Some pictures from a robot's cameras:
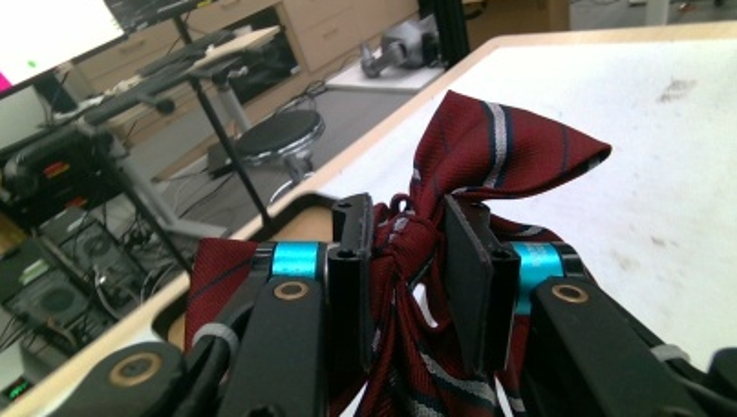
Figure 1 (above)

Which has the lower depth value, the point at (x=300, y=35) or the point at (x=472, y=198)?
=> The point at (x=472, y=198).
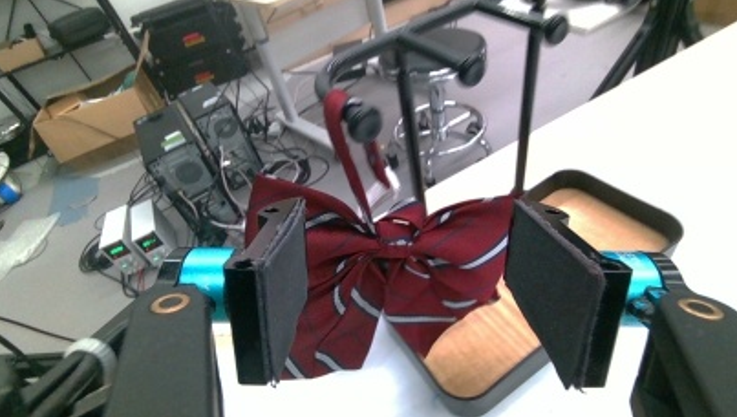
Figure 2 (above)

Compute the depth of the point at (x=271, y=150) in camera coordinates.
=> About 175.8 cm.
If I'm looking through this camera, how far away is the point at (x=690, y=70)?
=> About 45.6 cm.
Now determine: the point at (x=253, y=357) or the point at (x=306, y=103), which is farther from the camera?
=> The point at (x=306, y=103).
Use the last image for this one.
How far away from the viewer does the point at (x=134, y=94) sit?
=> About 192.2 cm.
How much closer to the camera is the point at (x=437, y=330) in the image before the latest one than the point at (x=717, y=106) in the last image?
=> 28.1 cm.
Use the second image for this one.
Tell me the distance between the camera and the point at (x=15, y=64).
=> About 206.9 cm.
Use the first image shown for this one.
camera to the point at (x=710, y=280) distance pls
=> About 25.2 cm.
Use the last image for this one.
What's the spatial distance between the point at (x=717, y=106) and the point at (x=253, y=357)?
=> About 48.5 cm.
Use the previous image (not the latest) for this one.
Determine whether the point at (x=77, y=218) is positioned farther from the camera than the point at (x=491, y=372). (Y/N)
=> Y.
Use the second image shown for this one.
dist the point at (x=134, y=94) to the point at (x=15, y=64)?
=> About 74.6 cm.
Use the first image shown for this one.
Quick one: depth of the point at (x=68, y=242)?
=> About 137.8 cm.
